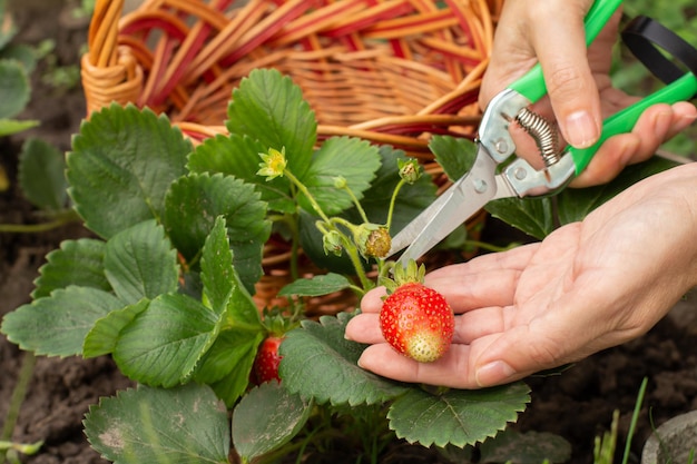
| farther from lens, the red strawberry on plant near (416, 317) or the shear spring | shear spring |
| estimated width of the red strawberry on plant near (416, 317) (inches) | 1.0 |
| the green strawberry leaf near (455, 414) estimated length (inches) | 2.1 |
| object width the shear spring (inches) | 0.4 |
